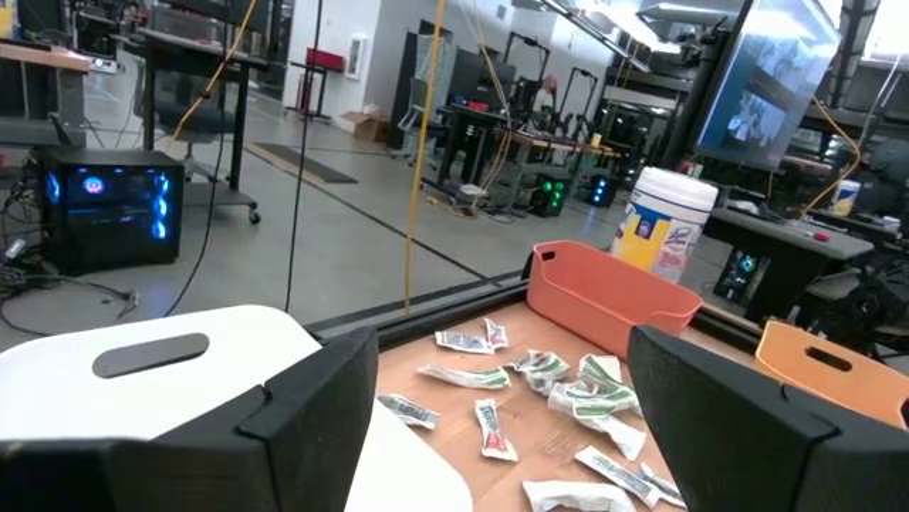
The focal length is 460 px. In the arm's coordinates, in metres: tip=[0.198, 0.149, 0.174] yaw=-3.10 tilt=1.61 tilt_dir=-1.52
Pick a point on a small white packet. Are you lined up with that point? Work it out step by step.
Small white packet: pixel (591, 457)
Where the gripper would land if lowered vertically: below the picture
Gap right in the picture ≈ 0.134 m
Gap up in the picture ≈ 0.190 m
Picture right, in the arm's axes = (cos(yaw), sin(yaw)) = (cos(-3.10), sin(-3.10)) = (-0.999, -0.042)
Picture up, in the arm's axes = (-sin(yaw), cos(yaw)) = (0.042, -0.999)
Move = gap right × picture right + gap up × picture up = 0.134 × (-0.999, -0.042) + 0.190 × (0.042, -0.999) = (-0.126, -0.195) m
Target = tip + move = (0.198, 0.149) + (-0.126, -0.195) = (0.072, -0.046) m
Length of the move = √((-0.126)² + (-0.195)²) = 0.232 m
Lined up (within 0.02 m)? 0.232 ≥ 0.02, so no
